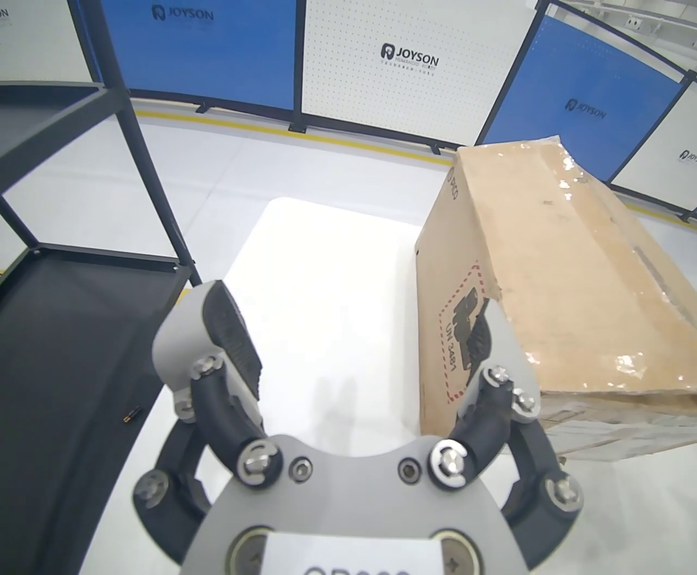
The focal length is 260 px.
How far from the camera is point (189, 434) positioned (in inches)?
3.13

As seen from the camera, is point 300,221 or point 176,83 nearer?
point 300,221

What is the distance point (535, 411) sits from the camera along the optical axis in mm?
78

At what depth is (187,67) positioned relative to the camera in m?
1.710

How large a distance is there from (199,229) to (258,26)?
1460 millimetres

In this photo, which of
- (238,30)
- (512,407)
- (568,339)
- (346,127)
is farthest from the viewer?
(346,127)

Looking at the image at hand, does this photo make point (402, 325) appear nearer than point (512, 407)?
No

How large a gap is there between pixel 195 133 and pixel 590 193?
2225mm

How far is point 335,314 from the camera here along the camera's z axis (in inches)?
13.21

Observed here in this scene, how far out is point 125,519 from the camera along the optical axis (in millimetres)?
181

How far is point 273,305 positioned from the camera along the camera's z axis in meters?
0.326

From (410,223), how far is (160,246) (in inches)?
49.70

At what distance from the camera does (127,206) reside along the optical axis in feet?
3.955

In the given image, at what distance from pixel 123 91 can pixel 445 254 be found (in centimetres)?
46.1

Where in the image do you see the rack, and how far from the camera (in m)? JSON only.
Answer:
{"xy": [81, 304], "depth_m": 0.482}

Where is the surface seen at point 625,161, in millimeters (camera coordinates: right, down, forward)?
(2529, -1176, 2197)

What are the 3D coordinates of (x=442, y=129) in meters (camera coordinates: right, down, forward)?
(0.718, -1.290, 2.076)

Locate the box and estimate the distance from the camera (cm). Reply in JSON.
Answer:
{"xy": [550, 283], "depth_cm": 18.0}

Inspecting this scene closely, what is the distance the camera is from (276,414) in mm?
253
